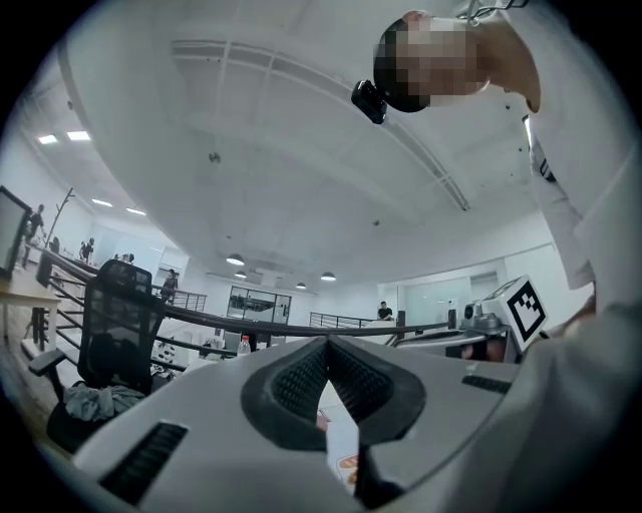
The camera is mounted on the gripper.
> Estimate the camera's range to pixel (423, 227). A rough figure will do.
Its depth is about 3.4 metres.
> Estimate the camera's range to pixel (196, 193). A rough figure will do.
Its depth is about 2.9 metres.
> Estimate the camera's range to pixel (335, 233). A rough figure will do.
Its depth is about 4.4 metres.
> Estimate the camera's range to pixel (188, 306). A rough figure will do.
Its depth is about 4.1 metres.
